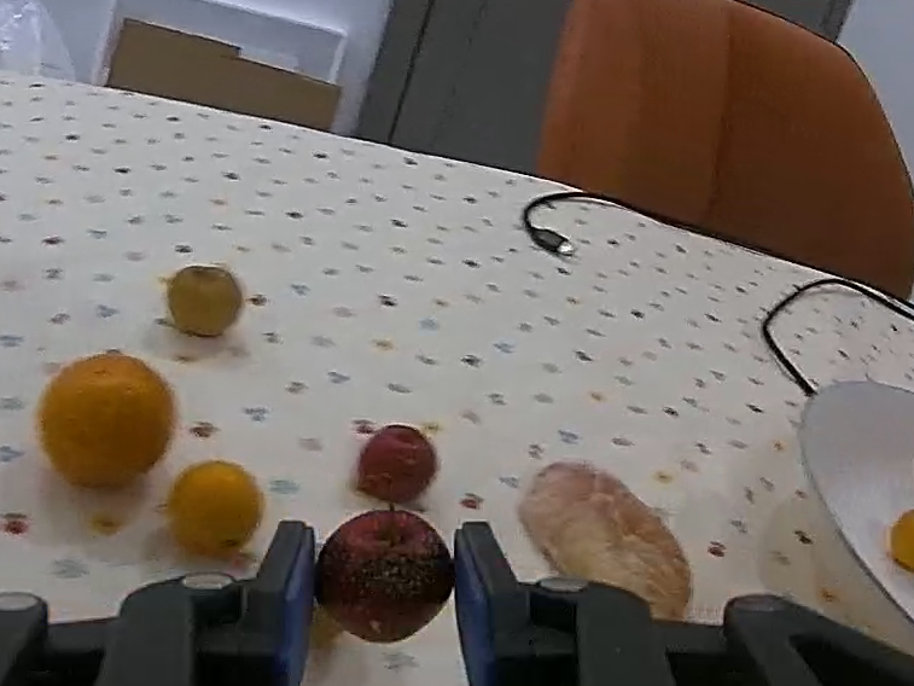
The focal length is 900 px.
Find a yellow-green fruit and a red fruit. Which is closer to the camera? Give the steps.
Yellow-green fruit: pixel (207, 301), depth ~ 31.8 cm
Red fruit: pixel (382, 568), depth ~ 13.6 cm
Depths: 13.6 < 31.8
Answer: red fruit
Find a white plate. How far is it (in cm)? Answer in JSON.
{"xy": [865, 431], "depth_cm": 35.4}
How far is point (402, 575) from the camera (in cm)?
13.6
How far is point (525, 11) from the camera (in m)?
1.652
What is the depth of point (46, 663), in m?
0.088
